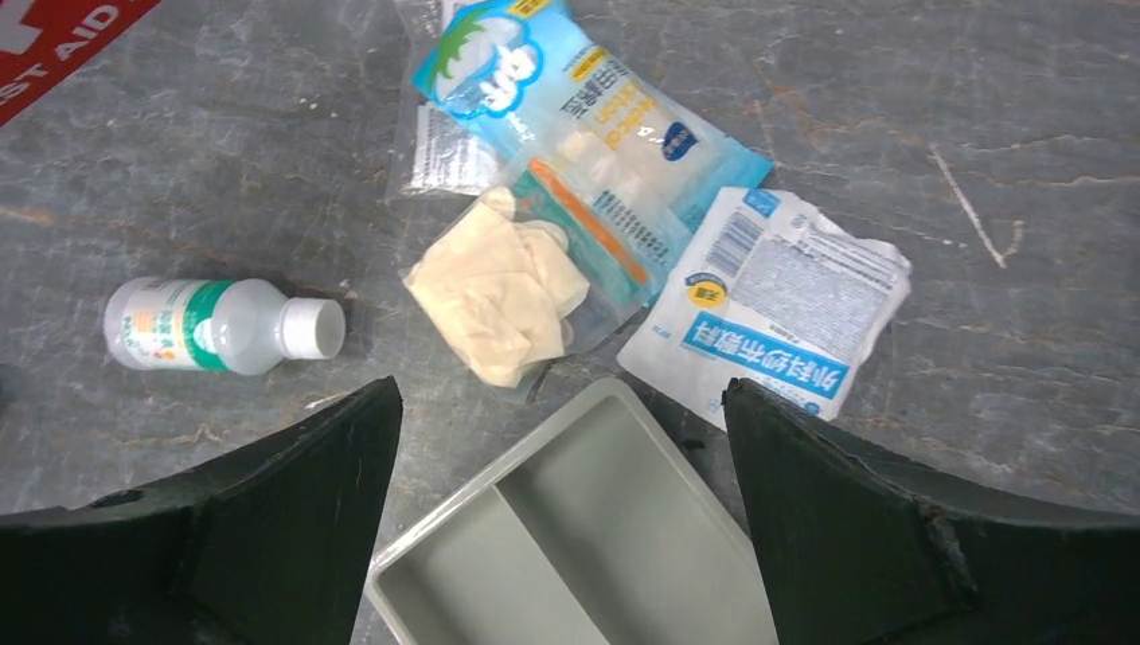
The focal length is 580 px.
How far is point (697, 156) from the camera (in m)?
0.286
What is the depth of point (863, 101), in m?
0.294
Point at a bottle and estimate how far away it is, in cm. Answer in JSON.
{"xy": [223, 325], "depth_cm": 26.0}
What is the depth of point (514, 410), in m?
0.288
